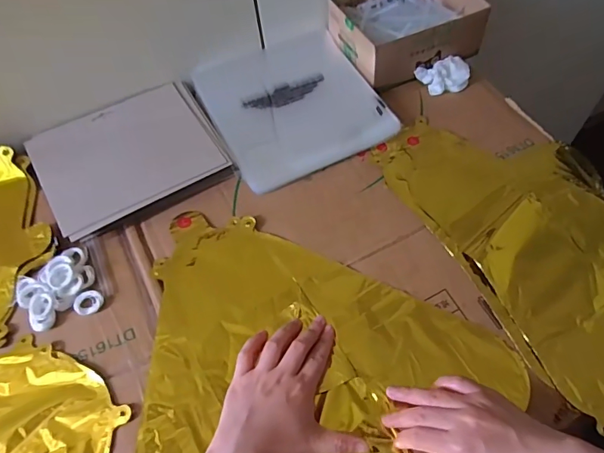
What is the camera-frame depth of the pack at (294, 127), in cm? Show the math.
Opposite edges: (220, 136), (361, 76)
Real size across the view ≈ 20.0 cm
Apparent size = √((361 - 220)² + (136 - 76)²) = 153 px
Focal length ≈ 440 px
Depth = focal length · real size / apparent size = 440 · 20.0 / 153 = 57.5 cm
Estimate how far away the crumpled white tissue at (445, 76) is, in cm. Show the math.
Opposite edges: (414, 76), (470, 76)
Real size across the view ≈ 7.6 cm
Apparent size = 470 - 414 = 56 px
Depth = focal length · real size / apparent size = 440 · 7.6 / 56 = 59.7 cm
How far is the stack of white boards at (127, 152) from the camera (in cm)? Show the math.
Opposite edges: (46, 200), (209, 122)
Real size across the view ≈ 21.7 cm
Apparent size = √((209 - 46)² + (200 - 122)²) = 181 px
Depth = focal length · real size / apparent size = 440 · 21.7 / 181 = 52.8 cm
